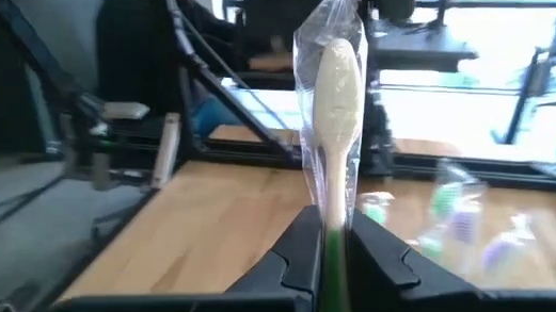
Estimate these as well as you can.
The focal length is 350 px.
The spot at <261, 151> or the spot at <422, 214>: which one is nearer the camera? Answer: The spot at <422, 214>
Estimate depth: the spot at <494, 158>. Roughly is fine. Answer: About 675mm
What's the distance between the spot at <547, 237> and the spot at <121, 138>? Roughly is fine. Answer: About 841mm
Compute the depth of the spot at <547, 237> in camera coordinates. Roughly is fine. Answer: About 491mm
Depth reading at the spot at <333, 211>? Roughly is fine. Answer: About 92mm
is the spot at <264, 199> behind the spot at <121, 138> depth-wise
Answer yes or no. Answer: No
